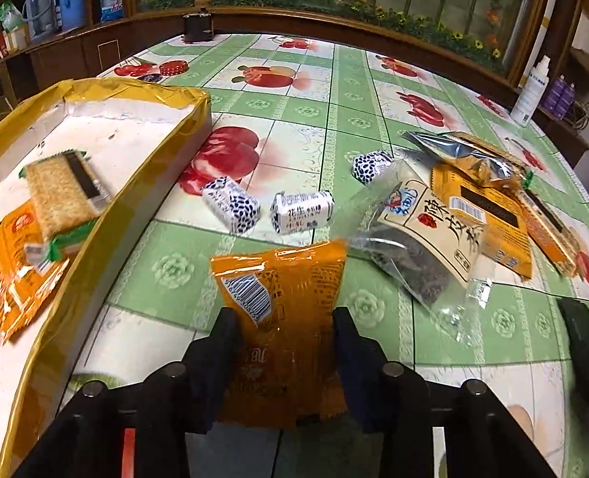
the depth at the crinkly orange foil snack packet at <283, 307>? Round it. Answer in a sentence.
The z-distance from the camera to the crinkly orange foil snack packet at <283, 307> is 11 centimetres.
Estimate the distance from the camera to pixel <341, 422>. Round it. Tell me briefly.
Looking through the camera, pixel <341, 422> is about 10 centimetres away.
Which has more distance from the camera: pixel <126, 151> or the yellow-rimmed tray at <119, 220>? Answer in a sentence.
Between the yellow-rimmed tray at <119, 220> and pixel <126, 151>, the more distant from the lens is pixel <126, 151>.
Camera-to-pixel <88, 247> range? Round it. Tell me briefly.
Pixel <88, 247> lies at roughly 10 centimetres from the camera.
Tell me the distance between the camera and pixel <261, 125>. Round it. Tell me briefly.
The z-distance from the camera to pixel <261, 125> is 23 centimetres.
